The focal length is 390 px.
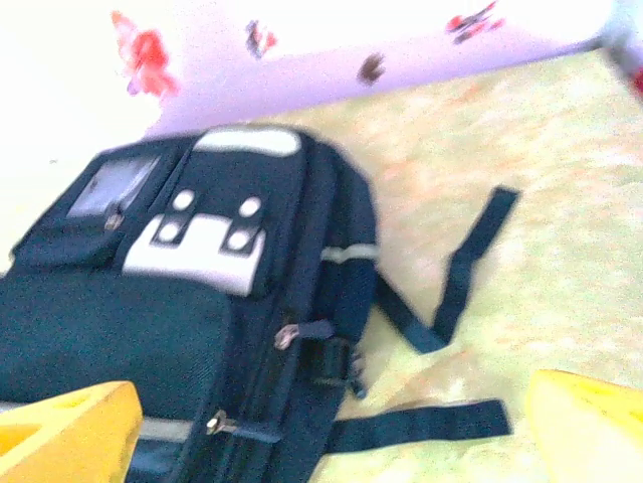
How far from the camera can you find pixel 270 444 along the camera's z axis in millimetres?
243

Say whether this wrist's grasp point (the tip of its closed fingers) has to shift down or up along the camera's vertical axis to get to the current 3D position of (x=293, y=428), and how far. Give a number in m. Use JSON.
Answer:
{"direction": "down", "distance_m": 0.088}

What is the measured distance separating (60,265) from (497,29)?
1.819 ft

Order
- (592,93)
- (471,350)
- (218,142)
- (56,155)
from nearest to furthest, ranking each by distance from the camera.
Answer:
(471,350), (218,142), (592,93), (56,155)

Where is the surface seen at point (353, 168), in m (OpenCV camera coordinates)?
(0.028, -0.071, 0.380)

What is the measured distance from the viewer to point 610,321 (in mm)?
316

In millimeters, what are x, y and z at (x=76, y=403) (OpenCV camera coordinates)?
(-51, 33, 80)

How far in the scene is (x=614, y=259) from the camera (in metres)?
0.344

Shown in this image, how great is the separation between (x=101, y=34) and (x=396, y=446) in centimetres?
53.1

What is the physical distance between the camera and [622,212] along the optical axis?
368 millimetres

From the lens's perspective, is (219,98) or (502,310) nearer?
(502,310)

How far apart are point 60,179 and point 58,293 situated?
34.2cm

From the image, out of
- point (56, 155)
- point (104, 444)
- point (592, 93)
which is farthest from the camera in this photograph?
point (56, 155)

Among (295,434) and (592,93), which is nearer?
(295,434)

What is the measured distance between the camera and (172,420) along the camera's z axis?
0.224 meters

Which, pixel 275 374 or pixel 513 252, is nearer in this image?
pixel 275 374

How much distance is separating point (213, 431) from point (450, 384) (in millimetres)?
187

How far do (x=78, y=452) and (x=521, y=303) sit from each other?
34.3cm

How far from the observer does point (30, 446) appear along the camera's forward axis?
64 mm

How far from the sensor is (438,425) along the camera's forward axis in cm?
29.1

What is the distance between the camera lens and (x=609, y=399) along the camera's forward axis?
0.240 ft

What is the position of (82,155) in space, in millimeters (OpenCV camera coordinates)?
(-359, -129, 576)

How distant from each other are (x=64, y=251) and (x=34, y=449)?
329 millimetres

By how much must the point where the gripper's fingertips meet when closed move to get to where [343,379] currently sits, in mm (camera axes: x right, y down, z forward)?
(12, 62, 186)

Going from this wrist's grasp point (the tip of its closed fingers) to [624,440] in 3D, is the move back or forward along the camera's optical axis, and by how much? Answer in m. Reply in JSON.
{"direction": "back", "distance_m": 0.029}

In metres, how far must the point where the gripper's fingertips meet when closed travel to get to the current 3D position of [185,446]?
0.162

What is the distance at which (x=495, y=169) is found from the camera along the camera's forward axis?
1.388 feet
